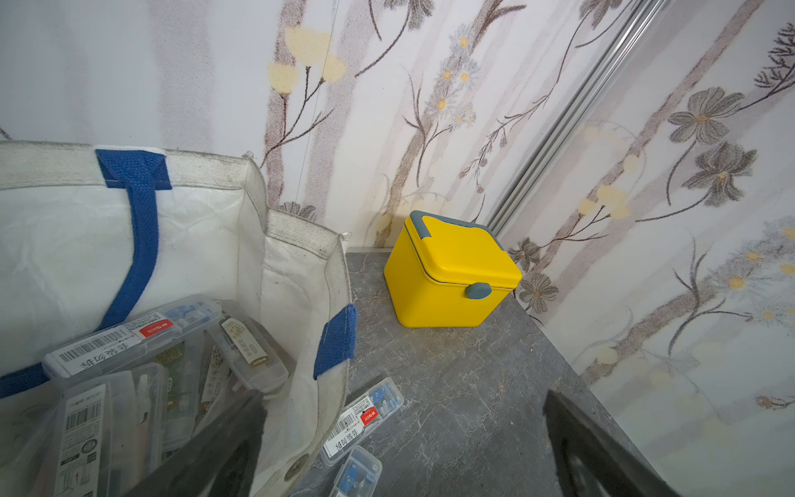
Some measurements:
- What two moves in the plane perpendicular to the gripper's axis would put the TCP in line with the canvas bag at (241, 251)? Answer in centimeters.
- left 17.6 centimeters, then down 5.2 centimeters
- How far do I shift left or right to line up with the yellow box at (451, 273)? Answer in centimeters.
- right 7.3 centimeters
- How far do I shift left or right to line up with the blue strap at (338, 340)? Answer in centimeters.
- left 4.4 centimeters
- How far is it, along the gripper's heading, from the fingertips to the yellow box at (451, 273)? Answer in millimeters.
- 303 millimeters
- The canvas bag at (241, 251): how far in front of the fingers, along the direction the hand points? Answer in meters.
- 0.204 meters
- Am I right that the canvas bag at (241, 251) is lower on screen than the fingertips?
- no
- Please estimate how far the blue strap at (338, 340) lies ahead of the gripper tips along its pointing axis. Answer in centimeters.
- 7.5 centimeters
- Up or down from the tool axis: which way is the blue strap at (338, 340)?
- down
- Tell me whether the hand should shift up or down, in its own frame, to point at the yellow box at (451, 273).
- down
